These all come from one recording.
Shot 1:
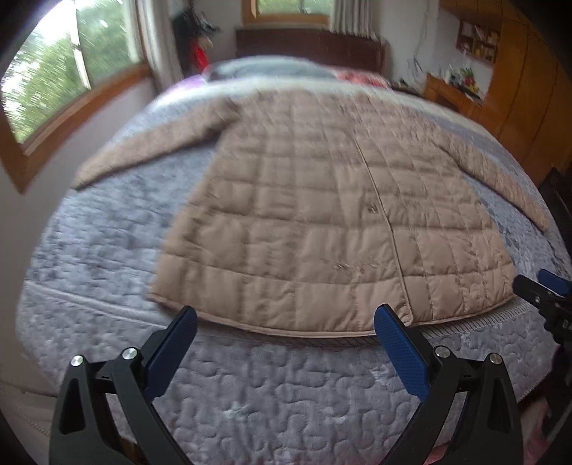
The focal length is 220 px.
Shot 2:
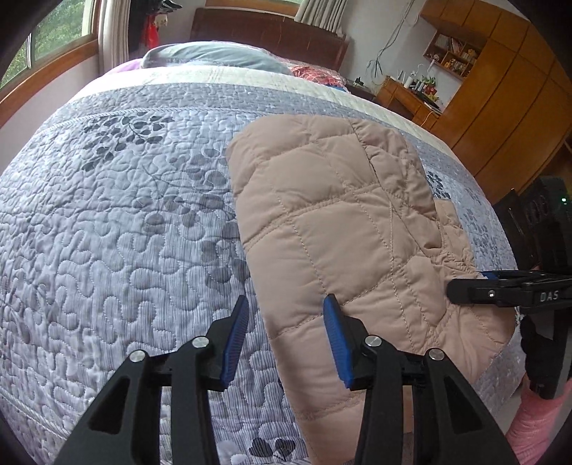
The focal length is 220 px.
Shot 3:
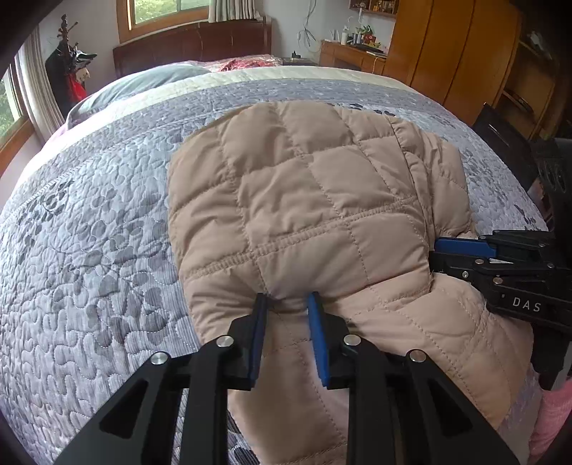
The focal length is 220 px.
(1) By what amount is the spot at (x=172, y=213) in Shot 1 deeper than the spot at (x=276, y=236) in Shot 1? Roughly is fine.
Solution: Approximately 4 cm.
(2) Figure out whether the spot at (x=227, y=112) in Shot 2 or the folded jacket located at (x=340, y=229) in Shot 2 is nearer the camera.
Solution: The folded jacket located at (x=340, y=229) in Shot 2.
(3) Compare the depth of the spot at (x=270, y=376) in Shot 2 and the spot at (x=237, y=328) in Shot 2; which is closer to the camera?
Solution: The spot at (x=237, y=328) in Shot 2.
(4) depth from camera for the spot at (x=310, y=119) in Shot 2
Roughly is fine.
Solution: Approximately 19 cm.
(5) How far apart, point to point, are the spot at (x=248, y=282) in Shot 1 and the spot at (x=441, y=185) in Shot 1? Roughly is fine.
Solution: Approximately 33 cm.
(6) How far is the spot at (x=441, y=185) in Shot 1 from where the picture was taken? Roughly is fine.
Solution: Approximately 28 cm.
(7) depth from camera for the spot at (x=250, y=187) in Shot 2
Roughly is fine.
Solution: Approximately 17 cm.
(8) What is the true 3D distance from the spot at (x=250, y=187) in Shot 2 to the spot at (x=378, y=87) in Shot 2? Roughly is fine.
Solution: Approximately 334 cm.
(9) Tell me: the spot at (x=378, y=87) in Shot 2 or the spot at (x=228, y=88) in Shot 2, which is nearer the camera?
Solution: The spot at (x=228, y=88) in Shot 2.
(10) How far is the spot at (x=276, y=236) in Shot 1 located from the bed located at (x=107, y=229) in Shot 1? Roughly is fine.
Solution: Approximately 26 cm.
